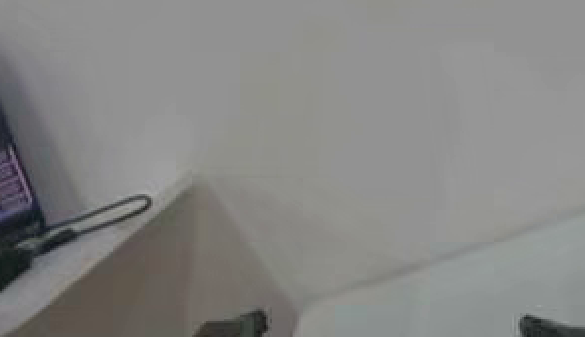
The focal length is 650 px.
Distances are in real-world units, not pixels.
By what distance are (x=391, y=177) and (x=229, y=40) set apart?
236mm

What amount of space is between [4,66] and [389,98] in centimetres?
45.6

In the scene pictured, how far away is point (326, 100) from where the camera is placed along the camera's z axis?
72.4cm

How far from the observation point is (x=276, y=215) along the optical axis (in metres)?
0.777

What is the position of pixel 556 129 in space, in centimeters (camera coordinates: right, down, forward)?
(28.3, -4.1, 67.0)

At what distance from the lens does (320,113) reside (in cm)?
73.0

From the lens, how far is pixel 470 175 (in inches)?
27.80

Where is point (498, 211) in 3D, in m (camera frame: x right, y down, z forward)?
(0.231, 0.048, 0.708)

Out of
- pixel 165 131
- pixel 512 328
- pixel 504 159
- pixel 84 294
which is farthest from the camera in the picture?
pixel 84 294

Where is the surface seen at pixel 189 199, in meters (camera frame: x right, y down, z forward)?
(-0.120, 0.037, 0.799)

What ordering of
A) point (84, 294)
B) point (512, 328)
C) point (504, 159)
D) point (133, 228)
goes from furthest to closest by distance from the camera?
point (84, 294)
point (504, 159)
point (133, 228)
point (512, 328)

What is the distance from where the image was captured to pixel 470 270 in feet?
2.230

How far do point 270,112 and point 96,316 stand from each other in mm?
366

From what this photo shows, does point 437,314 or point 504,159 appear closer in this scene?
point 437,314

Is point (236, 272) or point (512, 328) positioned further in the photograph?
point (236, 272)

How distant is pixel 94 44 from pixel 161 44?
81 millimetres

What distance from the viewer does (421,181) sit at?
72.2 cm

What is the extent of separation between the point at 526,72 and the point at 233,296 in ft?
1.441

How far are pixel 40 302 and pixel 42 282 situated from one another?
31mm

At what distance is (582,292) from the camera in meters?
0.543

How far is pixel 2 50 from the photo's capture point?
0.803 meters

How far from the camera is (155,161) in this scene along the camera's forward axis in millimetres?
796

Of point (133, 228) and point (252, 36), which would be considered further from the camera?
point (252, 36)
